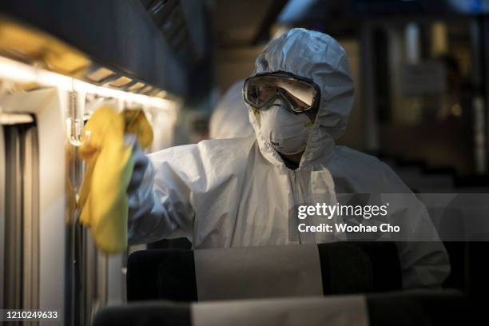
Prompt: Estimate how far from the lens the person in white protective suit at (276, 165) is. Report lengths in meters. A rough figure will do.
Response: 2.17

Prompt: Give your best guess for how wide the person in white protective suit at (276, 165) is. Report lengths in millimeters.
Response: 553

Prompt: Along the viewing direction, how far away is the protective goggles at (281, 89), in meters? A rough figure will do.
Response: 2.08

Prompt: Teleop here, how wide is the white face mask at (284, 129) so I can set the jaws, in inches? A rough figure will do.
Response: 5

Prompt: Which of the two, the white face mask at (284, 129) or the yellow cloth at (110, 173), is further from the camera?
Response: white face mask

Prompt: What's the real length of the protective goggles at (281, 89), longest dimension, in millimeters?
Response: 162

